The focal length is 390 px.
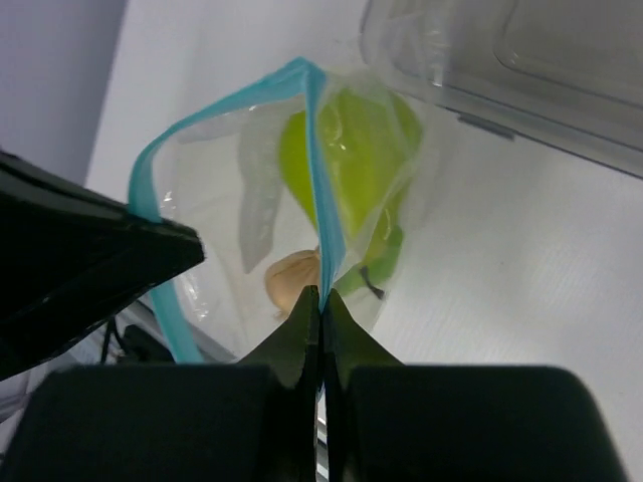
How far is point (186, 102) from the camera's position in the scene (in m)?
0.455

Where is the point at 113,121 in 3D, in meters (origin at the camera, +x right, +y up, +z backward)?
(-0.281, 0.164, -0.516)

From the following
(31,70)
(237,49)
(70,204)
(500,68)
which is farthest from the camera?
(31,70)

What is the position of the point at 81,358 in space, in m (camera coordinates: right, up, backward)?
(-0.354, -0.165, -0.566)

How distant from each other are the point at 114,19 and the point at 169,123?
7.80 inches

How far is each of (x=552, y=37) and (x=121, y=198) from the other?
1.648 feet

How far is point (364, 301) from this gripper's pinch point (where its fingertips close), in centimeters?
21.4

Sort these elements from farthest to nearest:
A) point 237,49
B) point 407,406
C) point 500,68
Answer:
1. point 237,49
2. point 500,68
3. point 407,406

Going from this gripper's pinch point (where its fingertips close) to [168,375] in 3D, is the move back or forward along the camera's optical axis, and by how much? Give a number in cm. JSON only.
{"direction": "back", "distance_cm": 11.5}

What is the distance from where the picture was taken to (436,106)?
32.6cm

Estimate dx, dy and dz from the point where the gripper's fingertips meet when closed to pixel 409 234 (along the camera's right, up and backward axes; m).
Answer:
(0.074, 0.029, -0.193)

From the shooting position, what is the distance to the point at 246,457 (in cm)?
3.1

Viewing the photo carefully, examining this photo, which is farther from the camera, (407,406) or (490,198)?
(490,198)

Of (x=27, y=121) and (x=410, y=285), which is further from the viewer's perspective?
(x=27, y=121)

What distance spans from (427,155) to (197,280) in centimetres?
29.4

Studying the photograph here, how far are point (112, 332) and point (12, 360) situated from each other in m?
0.441

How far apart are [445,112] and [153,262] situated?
26.1 cm

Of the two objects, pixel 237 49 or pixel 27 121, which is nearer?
pixel 237 49

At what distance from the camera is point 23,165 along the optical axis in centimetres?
13.5

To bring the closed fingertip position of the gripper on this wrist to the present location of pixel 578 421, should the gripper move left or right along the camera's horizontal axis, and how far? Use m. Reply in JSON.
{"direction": "right", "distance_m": 0.022}

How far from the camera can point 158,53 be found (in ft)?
1.548

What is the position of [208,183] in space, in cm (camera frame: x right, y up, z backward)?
(-12.9, 6.9, -43.4)

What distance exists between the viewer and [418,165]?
336 millimetres

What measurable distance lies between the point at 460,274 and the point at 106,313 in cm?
26.0

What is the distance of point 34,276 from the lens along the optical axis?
5.24 inches

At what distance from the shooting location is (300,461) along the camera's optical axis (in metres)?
0.064

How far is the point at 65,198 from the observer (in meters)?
0.135
